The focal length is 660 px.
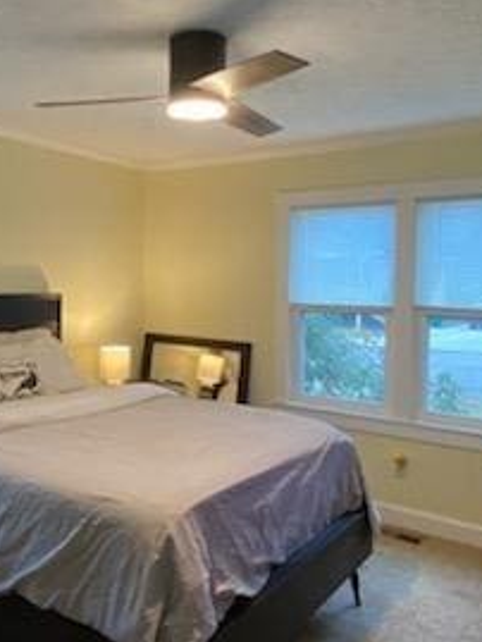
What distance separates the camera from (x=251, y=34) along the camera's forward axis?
99.5 inches

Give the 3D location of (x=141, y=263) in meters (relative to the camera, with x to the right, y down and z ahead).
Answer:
(-0.83, -0.47, 5.32)

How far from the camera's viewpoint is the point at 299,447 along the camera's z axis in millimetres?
2841

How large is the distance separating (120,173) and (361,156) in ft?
6.08

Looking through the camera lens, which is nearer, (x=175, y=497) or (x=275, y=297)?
(x=175, y=497)

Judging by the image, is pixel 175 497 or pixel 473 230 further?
pixel 473 230

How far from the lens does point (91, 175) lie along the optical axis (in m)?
4.76

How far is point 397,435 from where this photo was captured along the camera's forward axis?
4.31 m

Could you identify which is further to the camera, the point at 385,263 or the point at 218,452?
the point at 385,263

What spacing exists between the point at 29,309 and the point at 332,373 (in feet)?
6.83

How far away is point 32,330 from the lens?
13.4 feet

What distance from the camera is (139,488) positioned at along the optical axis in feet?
7.12

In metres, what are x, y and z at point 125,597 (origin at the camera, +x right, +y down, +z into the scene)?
(-0.35, 0.81, 1.95)

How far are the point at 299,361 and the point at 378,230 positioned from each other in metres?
1.05

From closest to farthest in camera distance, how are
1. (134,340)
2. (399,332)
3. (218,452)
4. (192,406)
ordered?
(218,452)
(192,406)
(399,332)
(134,340)

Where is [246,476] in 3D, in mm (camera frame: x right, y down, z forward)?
(10, 557, 2416)

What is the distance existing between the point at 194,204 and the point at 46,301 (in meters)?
1.43

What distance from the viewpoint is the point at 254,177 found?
4.76 m

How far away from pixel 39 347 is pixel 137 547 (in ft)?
7.00

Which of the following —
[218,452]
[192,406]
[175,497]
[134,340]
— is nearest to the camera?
[175,497]

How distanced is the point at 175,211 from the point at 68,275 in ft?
3.43

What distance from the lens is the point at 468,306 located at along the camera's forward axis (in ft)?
13.4

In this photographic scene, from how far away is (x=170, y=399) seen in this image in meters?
3.78
